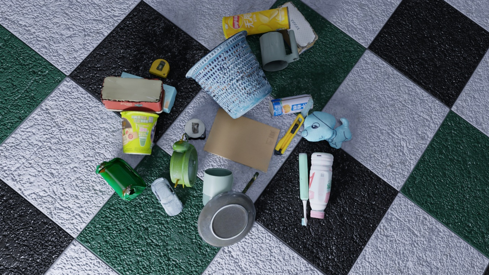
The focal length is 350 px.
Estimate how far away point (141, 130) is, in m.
0.983
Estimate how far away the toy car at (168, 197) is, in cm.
104.0
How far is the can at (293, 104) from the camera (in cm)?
112.6
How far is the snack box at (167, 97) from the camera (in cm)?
109.0
